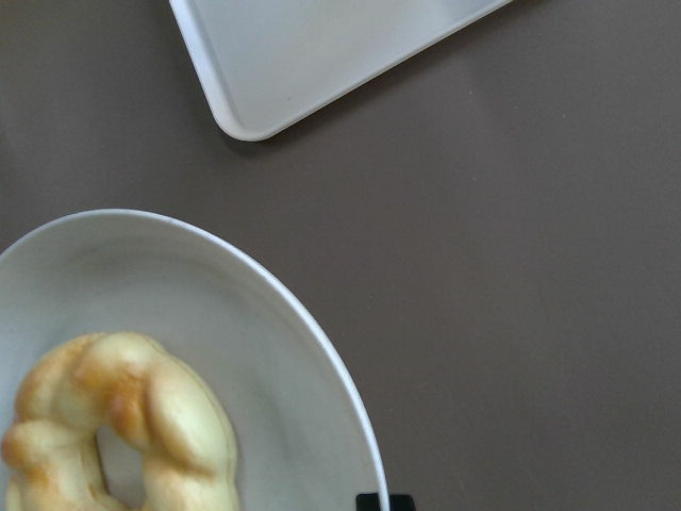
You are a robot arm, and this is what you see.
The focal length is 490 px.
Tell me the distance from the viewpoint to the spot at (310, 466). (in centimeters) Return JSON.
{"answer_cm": 17.0}
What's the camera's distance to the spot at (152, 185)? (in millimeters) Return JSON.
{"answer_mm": 397}
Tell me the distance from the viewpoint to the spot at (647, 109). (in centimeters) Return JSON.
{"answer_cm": 28.6}
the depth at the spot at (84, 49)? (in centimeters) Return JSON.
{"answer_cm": 42.0}
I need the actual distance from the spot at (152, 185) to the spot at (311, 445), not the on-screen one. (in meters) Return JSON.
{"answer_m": 0.294}
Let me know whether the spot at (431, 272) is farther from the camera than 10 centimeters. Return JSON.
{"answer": true}
